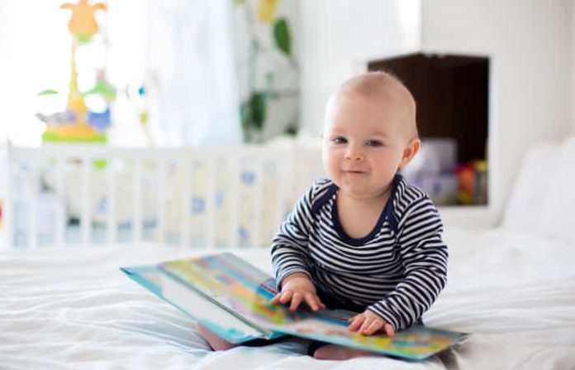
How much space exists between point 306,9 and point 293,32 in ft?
0.42

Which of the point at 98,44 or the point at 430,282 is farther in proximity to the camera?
the point at 98,44

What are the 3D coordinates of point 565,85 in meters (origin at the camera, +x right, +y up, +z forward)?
(0.97, 0.35, 2.37)

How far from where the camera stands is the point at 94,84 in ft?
8.34

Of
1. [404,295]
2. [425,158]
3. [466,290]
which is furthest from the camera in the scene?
[425,158]

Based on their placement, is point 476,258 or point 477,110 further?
point 477,110

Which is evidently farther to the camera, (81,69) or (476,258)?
(81,69)

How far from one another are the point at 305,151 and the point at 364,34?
564mm

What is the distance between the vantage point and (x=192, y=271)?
1.03 metres

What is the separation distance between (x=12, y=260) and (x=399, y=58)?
1708mm

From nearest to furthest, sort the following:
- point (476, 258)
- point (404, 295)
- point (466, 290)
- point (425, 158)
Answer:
point (404, 295) < point (466, 290) < point (476, 258) < point (425, 158)

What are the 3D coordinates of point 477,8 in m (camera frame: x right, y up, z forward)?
(0.62, 0.58, 2.22)

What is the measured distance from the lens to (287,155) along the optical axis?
2.14m

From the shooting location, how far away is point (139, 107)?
2637mm

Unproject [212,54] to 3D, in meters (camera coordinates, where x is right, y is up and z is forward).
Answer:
(-0.30, 0.52, 2.69)

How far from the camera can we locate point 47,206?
225 cm

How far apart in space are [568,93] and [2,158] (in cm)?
195

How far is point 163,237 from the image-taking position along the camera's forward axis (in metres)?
2.08

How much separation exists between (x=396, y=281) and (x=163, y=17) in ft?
6.13

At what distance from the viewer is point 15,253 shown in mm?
1400

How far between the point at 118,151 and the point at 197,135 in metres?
0.56

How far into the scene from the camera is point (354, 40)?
2520mm

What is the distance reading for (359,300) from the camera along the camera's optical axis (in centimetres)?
100
